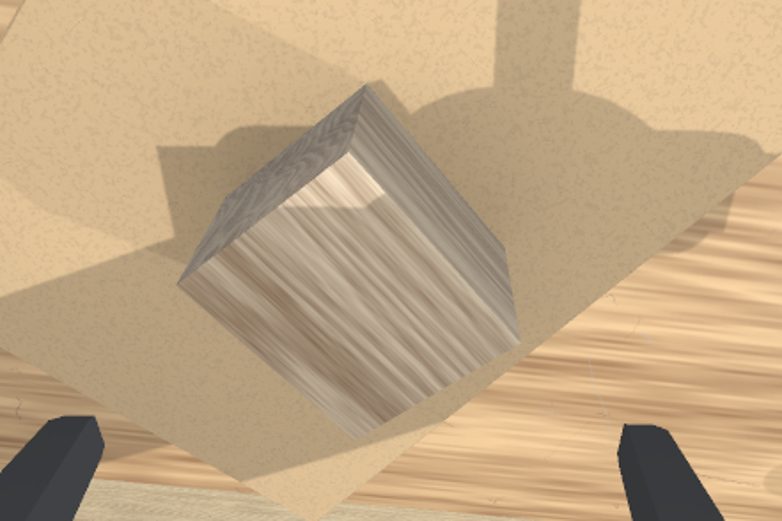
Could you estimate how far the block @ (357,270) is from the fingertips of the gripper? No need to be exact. Approximately 4 centimetres.
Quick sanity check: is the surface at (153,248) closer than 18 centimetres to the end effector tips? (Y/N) Y
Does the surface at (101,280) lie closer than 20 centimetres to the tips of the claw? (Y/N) Y
